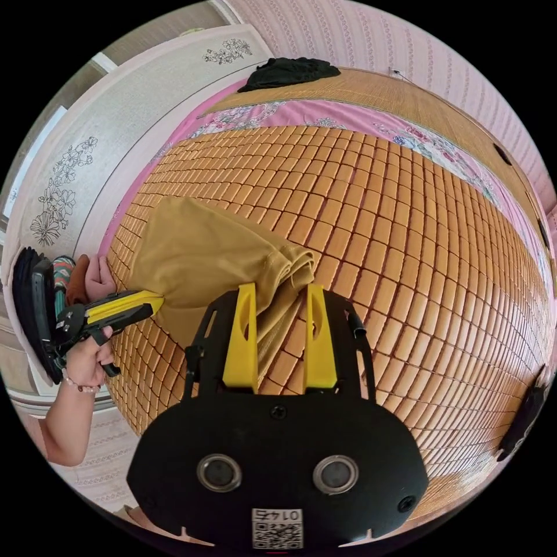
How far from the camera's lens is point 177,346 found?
0.20 meters

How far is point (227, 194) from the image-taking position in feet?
0.76

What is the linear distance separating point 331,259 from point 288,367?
0.425ft

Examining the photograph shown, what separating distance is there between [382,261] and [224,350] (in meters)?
0.18

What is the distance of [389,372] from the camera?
0.14 metres

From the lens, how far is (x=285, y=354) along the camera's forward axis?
167 mm

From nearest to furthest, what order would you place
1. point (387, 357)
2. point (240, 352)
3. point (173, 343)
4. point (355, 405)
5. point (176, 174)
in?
point (355, 405) → point (240, 352) → point (387, 357) → point (173, 343) → point (176, 174)

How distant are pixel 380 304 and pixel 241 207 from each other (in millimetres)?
224

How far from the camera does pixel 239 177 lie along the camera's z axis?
235 millimetres

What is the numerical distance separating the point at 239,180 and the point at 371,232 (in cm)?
21.7

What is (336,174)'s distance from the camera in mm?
198

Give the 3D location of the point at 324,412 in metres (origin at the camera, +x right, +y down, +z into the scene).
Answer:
(0.015, 0.042, 0.042)

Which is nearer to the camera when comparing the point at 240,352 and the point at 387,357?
the point at 240,352

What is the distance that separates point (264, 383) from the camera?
165mm

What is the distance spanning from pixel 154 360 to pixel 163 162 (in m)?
0.56

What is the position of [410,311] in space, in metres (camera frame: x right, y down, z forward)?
(0.147, 0.030, 0.145)

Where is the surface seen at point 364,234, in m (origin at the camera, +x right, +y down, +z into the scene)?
(0.101, -0.059, 0.172)

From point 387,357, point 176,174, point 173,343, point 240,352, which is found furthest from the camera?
point 176,174

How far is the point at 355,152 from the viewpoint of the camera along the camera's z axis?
197 millimetres

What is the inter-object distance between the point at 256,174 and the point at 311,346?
26.7 cm

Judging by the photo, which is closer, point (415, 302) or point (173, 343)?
point (415, 302)

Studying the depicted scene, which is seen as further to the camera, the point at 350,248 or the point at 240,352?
the point at 350,248

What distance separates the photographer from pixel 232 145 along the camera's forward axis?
0.903 ft
